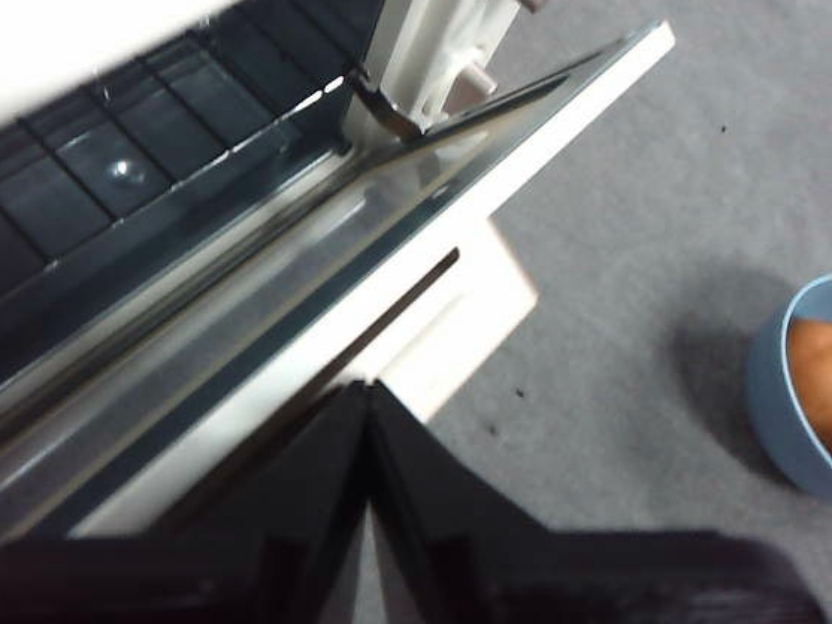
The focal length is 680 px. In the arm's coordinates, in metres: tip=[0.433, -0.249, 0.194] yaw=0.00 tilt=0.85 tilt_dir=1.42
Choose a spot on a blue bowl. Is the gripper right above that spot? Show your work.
Blue bowl: at (793, 445)
Where the gripper would land: (295, 534)
Gap right in the picture ≈ 0.227 m
Gap up in the picture ≈ 0.041 m
Picture right, in the arm's axes = (cos(yaw), sin(yaw)) = (cos(0.00), sin(0.00)) = (1.000, 0.000)
Picture up, in the arm's axes = (-sin(yaw), cos(yaw)) = (0.000, 1.000)
Move = gap right × picture right + gap up × picture up = 0.227 × (1.000, 0.000) + 0.041 × (0.000, 1.000) = (0.227, 0.041) m
New position = tip + move = (0.433, -0.249) + (0.227, 0.041) = (0.660, -0.208) m
Length of the move = √(0.227² + 0.041²) = 0.231 m
Lined up (within 0.02 m)? 0.231 ≥ 0.02, so no
